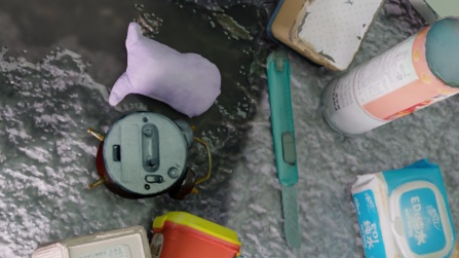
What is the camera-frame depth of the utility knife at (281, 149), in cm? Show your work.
Edges: (277, 49), (291, 247)
True size parallel to the image plane ≈ 20.7 cm
Size in the image = √((291 - 277)² + (247 - 49)²) = 198 px
Focal length ≈ 940 px
Distance from the camera = focal length × true size / size in the image = 940 × 20.7 / 198 = 98.3 cm
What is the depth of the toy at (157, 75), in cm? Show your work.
Edges: (126, 65), (220, 91)
True size parallel to the image plane ≈ 9.6 cm
Size in the image = √((220 - 126)² + (91 - 65)²) = 98 px
Distance from the camera = focal length × true size / size in the image = 940 × 9.6 / 98 = 92.1 cm
